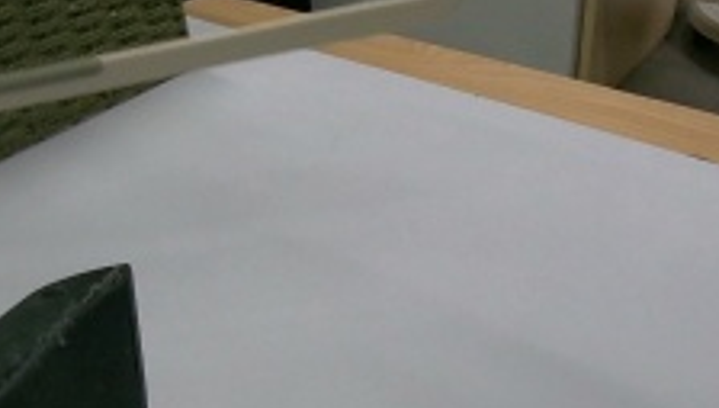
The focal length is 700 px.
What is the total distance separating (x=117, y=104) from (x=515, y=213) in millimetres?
312

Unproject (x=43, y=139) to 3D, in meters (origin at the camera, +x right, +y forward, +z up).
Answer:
(-0.214, 0.488, 0.043)

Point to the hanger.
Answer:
(203, 43)

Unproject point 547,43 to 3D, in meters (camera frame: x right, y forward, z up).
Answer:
(0.427, 1.583, 0.362)

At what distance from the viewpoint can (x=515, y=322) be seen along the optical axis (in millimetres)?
308

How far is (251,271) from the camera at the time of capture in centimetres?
35.5

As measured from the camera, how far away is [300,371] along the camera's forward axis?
29.7 centimetres

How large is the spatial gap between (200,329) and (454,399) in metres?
0.123

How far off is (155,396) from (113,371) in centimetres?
22.8

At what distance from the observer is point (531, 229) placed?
14.16 inches

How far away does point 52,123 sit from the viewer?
1.604 feet

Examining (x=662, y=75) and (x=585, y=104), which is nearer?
(x=585, y=104)

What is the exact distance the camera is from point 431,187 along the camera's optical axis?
0.399 meters

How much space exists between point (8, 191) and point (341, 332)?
25.1 centimetres

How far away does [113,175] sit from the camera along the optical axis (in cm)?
44.5

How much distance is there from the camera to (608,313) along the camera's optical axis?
1.005ft

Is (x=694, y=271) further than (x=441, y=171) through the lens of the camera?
No

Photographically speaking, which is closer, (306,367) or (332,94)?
(306,367)
